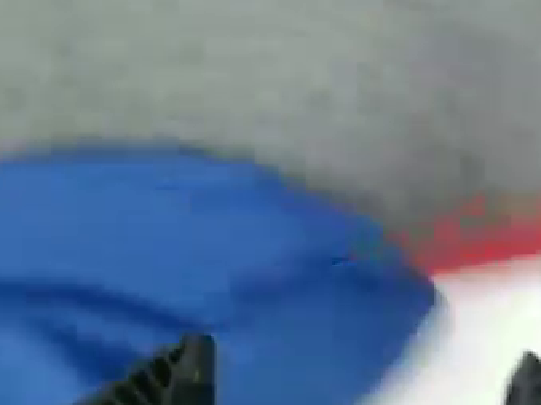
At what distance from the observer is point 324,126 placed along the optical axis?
1.110 ft

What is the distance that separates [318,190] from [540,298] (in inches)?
4.22

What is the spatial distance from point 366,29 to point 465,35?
0.171ft

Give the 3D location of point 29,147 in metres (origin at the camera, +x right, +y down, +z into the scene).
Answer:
(-0.102, -0.023, 0.306)

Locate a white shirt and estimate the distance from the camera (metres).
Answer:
[525, 337], 0.279 metres

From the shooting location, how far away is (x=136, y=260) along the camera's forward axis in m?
0.310

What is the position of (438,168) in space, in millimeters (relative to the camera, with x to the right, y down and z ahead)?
(81, -17, 349)

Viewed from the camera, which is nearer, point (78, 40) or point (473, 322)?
point (473, 322)

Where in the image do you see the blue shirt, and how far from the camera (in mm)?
[66,273], 302 mm

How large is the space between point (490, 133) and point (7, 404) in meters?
0.253

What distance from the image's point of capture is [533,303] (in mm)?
286

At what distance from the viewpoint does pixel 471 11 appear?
1.195ft

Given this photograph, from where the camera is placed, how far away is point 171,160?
1.049 feet

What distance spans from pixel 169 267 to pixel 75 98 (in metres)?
0.083

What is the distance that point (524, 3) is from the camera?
372 mm

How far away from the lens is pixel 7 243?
298mm

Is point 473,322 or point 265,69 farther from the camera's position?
point 265,69

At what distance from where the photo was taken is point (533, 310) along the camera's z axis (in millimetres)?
285

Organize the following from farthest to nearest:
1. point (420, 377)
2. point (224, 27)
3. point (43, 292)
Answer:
1. point (224, 27)
2. point (43, 292)
3. point (420, 377)
